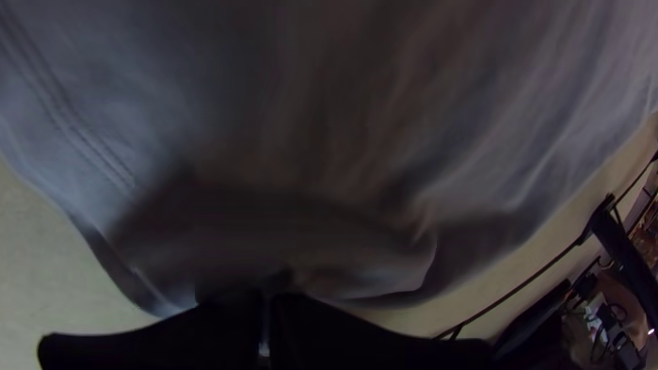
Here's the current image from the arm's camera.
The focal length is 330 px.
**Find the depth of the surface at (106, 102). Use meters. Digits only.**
0.055

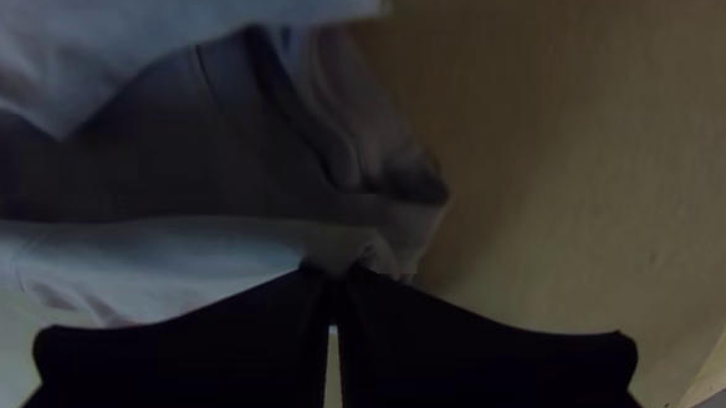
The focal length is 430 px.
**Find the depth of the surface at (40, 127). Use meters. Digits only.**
0.127

